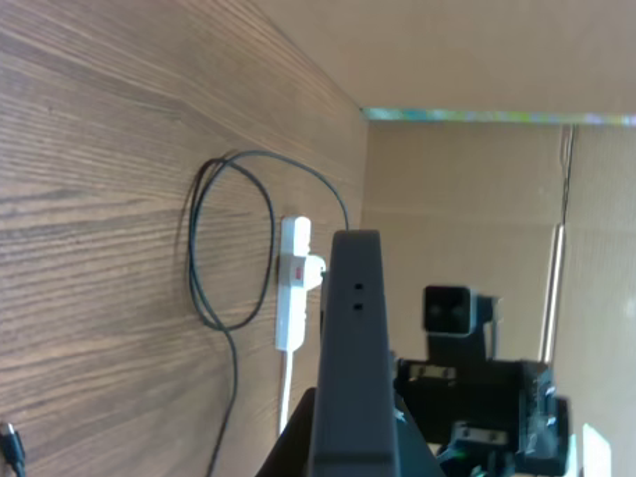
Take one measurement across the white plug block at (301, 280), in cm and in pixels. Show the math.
True size ≈ 20.8 cm
Endpoints: (298, 347), (304, 216)
Size in pixels = √((304 - 298)² + (347 - 216)²) = 131 px
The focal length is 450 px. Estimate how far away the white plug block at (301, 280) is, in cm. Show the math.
Depth = focal length × true size / size in pixels = 450 × 20.8 / 131 = 71.5 cm
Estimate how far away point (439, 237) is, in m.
1.02
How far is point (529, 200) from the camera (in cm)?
95.8
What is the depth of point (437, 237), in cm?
102.0
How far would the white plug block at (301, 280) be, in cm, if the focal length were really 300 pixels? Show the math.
Depth = focal length × true size / size in pixels = 300 × 20.8 / 131 = 47.6 cm
